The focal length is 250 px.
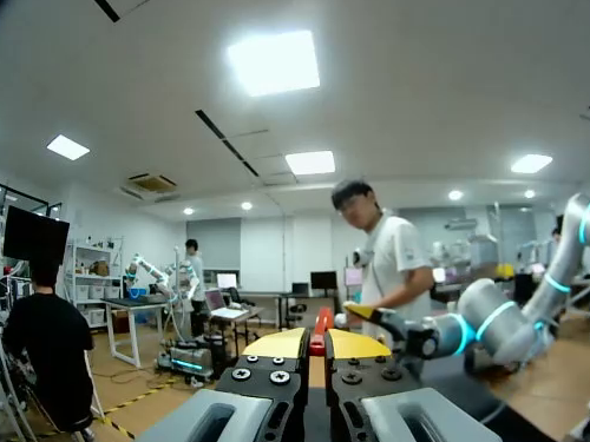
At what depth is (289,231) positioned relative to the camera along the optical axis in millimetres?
5308

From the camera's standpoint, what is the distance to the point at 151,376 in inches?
77.05

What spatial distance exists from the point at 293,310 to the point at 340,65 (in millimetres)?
3395

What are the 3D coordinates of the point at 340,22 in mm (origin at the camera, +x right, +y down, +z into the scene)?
(254, -1289, 1225)

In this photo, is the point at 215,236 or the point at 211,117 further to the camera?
the point at 215,236

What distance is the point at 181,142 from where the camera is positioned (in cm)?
262.3

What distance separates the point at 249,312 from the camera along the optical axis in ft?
8.166

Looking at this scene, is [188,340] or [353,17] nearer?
[353,17]

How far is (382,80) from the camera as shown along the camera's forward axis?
1753mm

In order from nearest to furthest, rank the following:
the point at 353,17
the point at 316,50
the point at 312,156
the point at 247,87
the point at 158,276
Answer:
the point at 353,17
the point at 316,50
the point at 247,87
the point at 158,276
the point at 312,156

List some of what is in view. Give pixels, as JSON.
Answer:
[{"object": "small red strip", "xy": [321, 331]}]

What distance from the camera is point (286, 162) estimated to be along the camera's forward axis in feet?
10.975

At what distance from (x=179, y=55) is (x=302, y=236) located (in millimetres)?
4257

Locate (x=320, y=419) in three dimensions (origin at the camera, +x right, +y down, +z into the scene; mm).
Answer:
(51, 522, 504)

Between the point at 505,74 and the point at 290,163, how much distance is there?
2.756 metres

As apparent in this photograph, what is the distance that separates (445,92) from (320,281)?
12.256ft

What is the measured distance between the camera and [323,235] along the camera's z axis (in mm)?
5153

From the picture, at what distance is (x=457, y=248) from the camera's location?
2.073 meters
